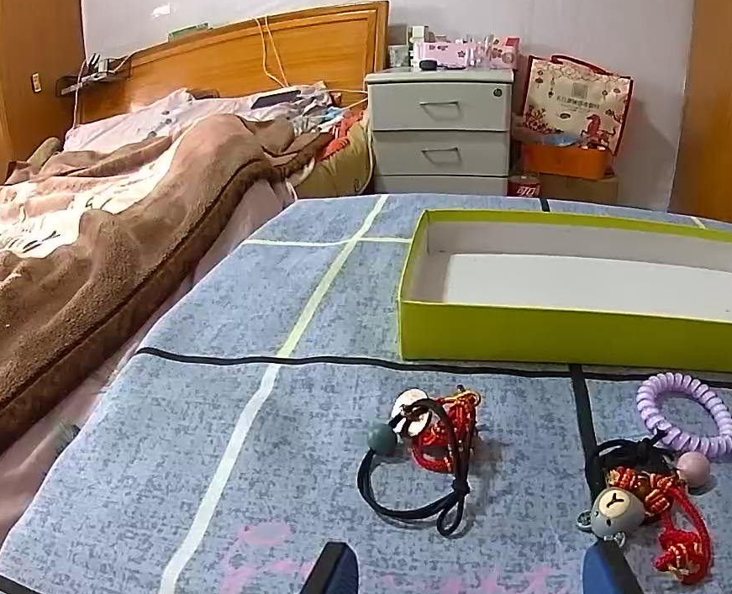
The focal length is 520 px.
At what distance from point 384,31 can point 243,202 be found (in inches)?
45.17

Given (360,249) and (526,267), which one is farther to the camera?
(360,249)

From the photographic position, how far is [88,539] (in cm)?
17.8

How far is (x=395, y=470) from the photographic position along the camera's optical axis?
0.658 feet

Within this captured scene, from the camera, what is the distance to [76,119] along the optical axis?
2040 millimetres

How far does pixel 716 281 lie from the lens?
12.77 inches

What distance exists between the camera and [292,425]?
9.13 inches

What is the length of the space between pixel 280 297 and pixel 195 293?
72 millimetres

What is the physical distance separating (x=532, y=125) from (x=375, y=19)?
2.147 feet

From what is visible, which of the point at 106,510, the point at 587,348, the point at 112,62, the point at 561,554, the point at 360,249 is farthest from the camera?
the point at 112,62

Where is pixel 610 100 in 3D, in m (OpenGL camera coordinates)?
(0.743, 0.685, -1.475)

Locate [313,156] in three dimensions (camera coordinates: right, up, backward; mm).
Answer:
(-137, 347, -1241)

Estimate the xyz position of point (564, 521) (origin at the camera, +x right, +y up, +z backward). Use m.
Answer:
(0.072, -0.081, -0.166)

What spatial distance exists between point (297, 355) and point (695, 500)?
210 mm

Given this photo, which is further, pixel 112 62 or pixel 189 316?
pixel 112 62

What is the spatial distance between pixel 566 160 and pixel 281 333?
1498 millimetres

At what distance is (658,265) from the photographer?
346 millimetres

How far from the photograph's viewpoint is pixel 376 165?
1475 millimetres

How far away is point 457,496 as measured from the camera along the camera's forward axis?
175 millimetres

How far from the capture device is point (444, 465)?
196 mm

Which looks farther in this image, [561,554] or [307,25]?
[307,25]

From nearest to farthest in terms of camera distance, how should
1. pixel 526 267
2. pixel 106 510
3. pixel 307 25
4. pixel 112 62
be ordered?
pixel 106 510 → pixel 526 267 → pixel 307 25 → pixel 112 62

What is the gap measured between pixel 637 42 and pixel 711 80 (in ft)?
1.17
